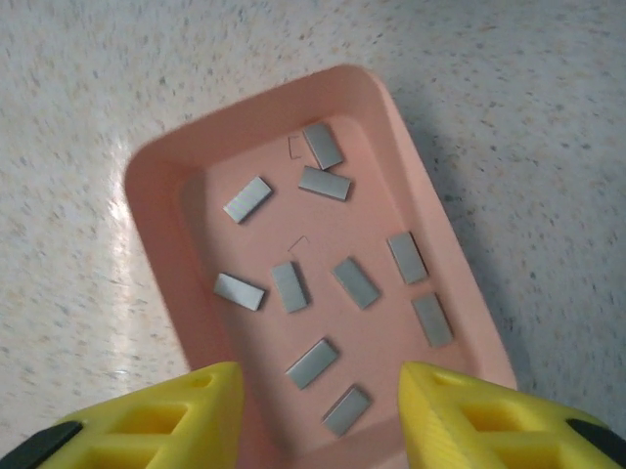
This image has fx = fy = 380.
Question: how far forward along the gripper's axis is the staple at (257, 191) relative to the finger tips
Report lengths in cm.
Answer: The staple at (257, 191): 13.5cm.

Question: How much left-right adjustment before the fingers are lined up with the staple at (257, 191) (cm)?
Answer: Just about 3.4cm left.

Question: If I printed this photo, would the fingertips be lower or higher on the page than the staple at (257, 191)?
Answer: The fingertips are lower in the photo.

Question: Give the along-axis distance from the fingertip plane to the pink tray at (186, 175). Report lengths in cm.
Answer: About 13.7cm.

